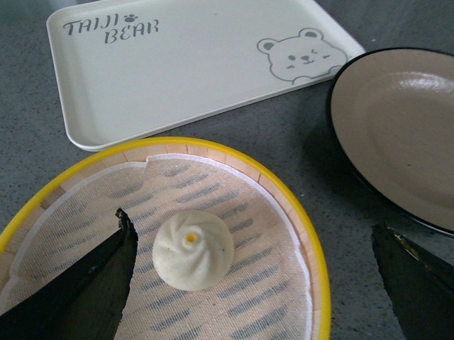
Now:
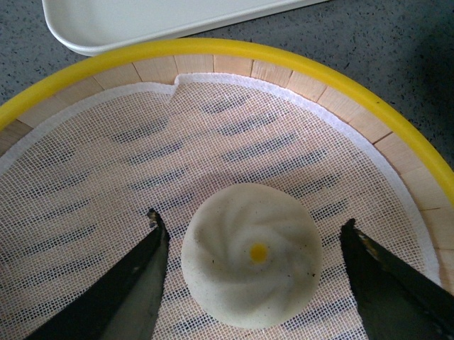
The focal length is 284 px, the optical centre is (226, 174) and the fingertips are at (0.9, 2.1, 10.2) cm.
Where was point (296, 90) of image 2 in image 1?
[213, 158]
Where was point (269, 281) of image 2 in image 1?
[198, 253]
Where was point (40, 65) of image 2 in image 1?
[60, 160]
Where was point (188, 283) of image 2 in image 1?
[157, 269]
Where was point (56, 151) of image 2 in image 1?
[76, 205]
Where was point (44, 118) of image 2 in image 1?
[72, 185]
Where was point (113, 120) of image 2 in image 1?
[110, 185]
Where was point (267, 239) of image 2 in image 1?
[195, 231]
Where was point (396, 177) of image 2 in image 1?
[272, 198]
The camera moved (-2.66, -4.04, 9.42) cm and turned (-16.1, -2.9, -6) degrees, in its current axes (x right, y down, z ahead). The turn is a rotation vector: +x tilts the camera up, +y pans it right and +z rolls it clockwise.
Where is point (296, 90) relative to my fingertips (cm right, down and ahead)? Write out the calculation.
In image 1: (213, 158)
Lens distortion: small
Corrected for the turn = (213, 158) rotated by (16.1, 2.9, 6) degrees = (233, 74)
Disparity in x = 233 - 296 = -63 px
Pixels from centre = 233 - 226 = 7 px
Depth = (focal length * move right - pixels from centre * move ahead) / disparity = (284 * (-2.66) - 7 * 9.42) / (-63) = (-755.44 - 65.94) / (-63) = -821.38 / (-63) = 13.0 cm
Right of the camera = (x - centre x) * depth / focal length = (296 - 226) * 13.0 / 284 = 3.2 cm
Down from the camera = (y - centre y) * depth / focal length = (90 - 174) * 13.0 / 284 = -3.8 cm
Offset = (right, down, depth) - fingertips = (3.2, -3.8, 13.0) - (0.9, 2.1, 10.2) = (2.3, -5.9, 2.8) cm
Between the fingers? no
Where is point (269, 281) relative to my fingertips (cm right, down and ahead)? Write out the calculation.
In image 1: (198, 253)
Lens distortion: small
Corrected for the turn = (198, 253) rotated by (16.1, 2.9, 6) degrees = (210, 169)
Disparity in y = 169 - 281 = -112 px
Pixels from centre = 169 - 174 = -5 px
Depth = (focal length * move down - pixels from centre * move ahead) / disparity = (284 * (-4.04) - (-5) * 9.42) / (-112) = (-1147.36 - (-47.1)) / (-112) = -1100.26 / (-112) = 9.8 cm
Right of the camera = (x - centre x) * depth / focal length = (269 - 226) * 9.8 / 284 = 1.5 cm
Down from the camera = (y - centre y) * depth / focal length = (281 - 174) * 9.8 / 284 = 3.7 cm
Offset = (right, down, depth) - fingertips = (1.5, 3.7, 9.8) - (0.9, 2.1, 10.2) = (0.6, 1.6, -0.4) cm
Between the fingers? maybe
